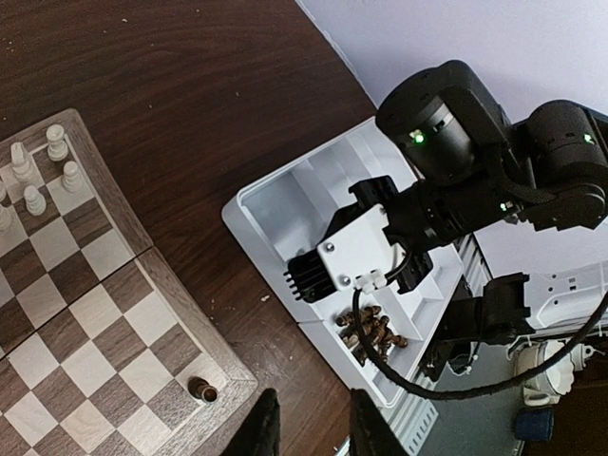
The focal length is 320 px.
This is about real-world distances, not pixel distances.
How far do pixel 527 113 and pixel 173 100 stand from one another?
1.679 ft

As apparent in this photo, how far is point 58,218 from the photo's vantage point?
182 millimetres

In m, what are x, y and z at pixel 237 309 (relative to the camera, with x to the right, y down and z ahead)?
(-0.068, 0.065, 0.278)

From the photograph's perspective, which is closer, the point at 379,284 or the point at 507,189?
the point at 507,189

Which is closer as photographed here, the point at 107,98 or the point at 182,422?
the point at 182,422

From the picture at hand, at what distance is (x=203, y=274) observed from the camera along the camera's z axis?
0.880 ft

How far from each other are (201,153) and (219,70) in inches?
4.73

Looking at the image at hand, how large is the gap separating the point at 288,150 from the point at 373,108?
0.223 meters

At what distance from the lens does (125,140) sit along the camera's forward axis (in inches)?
9.88

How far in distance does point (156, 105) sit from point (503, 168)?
0.309 m

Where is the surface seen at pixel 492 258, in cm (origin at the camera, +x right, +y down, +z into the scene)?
(37.6, 4.5, 59.7)

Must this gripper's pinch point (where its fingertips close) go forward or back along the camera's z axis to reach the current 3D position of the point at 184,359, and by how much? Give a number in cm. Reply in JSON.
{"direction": "forward", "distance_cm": 12.3}

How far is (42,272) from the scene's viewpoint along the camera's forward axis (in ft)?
0.549

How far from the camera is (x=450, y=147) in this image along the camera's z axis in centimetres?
17.6

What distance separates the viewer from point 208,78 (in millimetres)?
322

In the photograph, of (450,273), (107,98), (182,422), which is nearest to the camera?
(182,422)

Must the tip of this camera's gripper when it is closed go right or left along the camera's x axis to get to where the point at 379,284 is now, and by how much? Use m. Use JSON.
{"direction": "right", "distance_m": 0.047}

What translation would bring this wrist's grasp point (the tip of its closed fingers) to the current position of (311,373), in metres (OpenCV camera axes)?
(-0.003, 0.085, 0.211)

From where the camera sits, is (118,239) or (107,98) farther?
(107,98)

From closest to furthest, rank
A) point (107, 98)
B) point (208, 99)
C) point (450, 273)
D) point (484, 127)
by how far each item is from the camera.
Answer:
point (484, 127)
point (107, 98)
point (208, 99)
point (450, 273)

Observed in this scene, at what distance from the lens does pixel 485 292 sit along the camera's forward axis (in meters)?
0.389

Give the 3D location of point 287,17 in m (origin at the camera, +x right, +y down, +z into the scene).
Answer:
(-0.041, -0.360, 0.440)

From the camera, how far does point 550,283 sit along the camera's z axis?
31.5 centimetres

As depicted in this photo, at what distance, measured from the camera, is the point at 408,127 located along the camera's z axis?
173 millimetres

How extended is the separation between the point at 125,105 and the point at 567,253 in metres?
0.729

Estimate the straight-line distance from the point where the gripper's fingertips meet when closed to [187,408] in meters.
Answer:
0.166

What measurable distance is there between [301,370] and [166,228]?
0.186 meters
